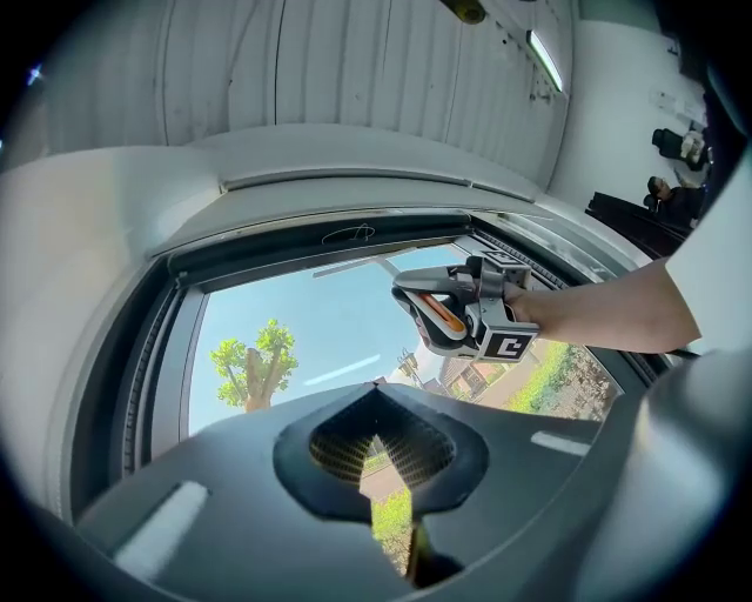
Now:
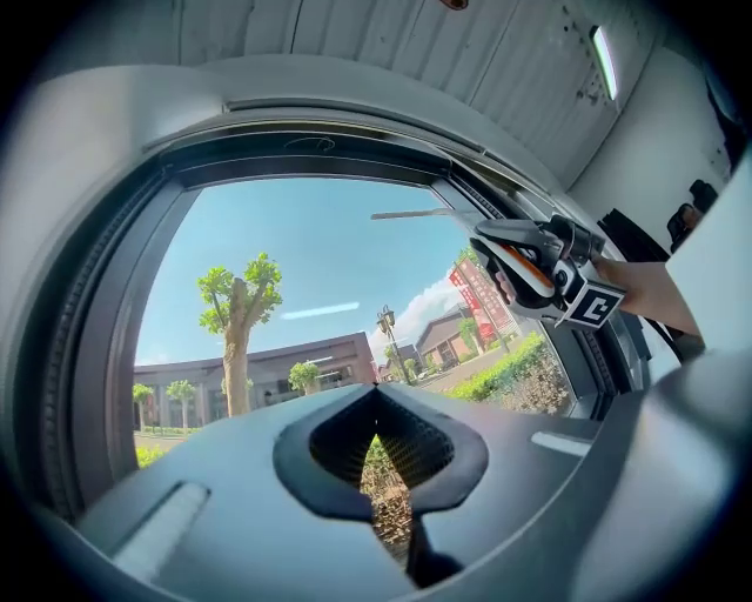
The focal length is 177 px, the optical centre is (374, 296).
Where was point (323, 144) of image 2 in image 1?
[356, 229]
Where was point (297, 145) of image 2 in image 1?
[329, 234]
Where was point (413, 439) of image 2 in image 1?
on the gripper
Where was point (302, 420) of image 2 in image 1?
on the gripper
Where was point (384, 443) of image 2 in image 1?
on the gripper
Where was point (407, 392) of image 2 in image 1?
on the gripper
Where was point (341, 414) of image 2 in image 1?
on the gripper
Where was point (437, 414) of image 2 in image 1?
on the gripper
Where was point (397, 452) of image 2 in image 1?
on the gripper
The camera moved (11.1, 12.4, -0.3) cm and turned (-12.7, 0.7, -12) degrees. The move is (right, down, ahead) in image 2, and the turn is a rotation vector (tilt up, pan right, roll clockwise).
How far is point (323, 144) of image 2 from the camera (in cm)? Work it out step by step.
Match in image 1: (356, 229)
Lens distortion: too large to triangulate
Estimated depth ≈ 31.9 cm
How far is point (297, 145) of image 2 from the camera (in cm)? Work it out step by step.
Match in image 1: (329, 234)
Lens distortion: too large to triangulate
Estimated depth ≈ 30.1 cm
